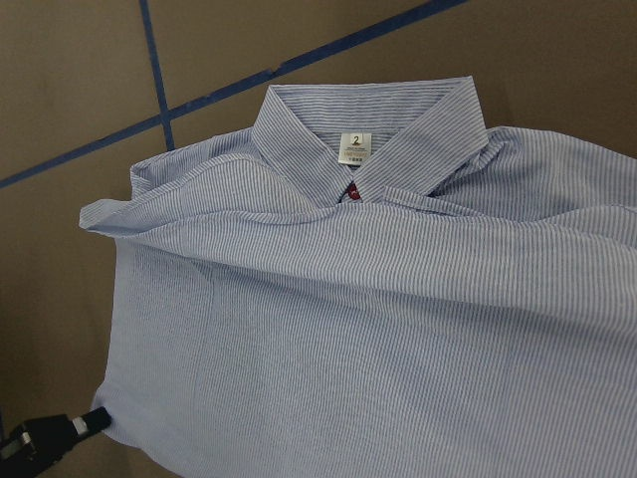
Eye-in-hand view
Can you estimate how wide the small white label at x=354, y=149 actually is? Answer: approx. 2.3cm
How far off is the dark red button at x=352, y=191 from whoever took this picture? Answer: approx. 34.5cm
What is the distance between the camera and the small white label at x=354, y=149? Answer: approx. 34.3cm
